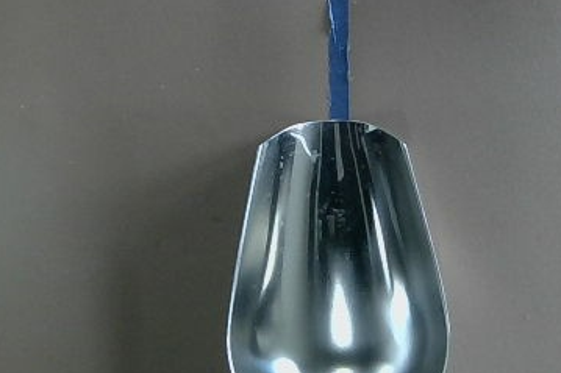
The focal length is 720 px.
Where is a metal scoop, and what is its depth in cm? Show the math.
Location: (336, 298)
Endpoints: (228, 313), (447, 313)
Span in the image = 447 - 228 = 219 px
Actual span ≈ 9.8 cm
Depth = focal length * actual span / span in the image = 720 * 9.8 / 219 = 32.2 cm
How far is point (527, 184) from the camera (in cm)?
35.0
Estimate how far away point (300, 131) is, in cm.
35.2
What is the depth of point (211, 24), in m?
0.365
